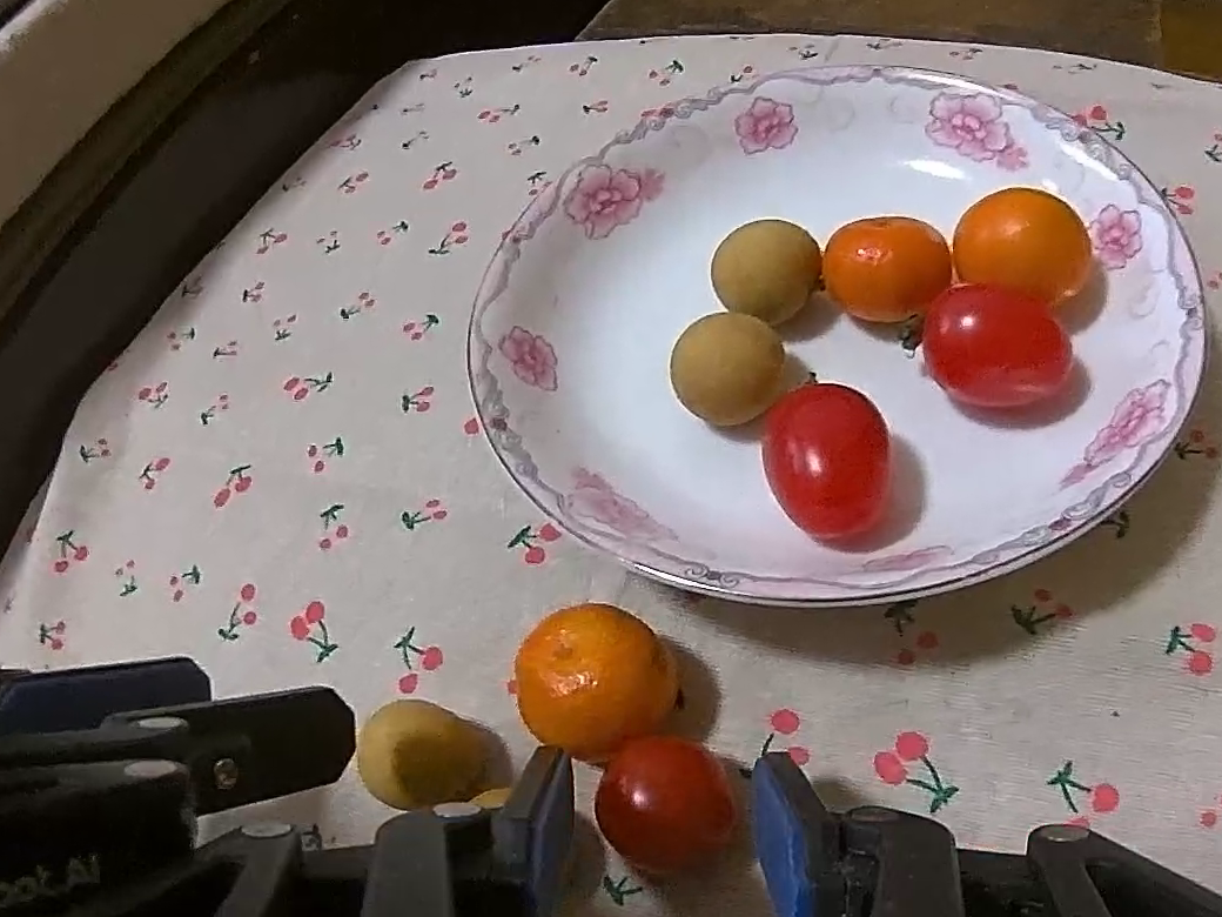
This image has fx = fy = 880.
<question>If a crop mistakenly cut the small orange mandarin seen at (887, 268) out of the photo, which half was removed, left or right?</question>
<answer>Right</answer>
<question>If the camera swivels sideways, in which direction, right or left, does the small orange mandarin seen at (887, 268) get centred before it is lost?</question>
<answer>Right</answer>
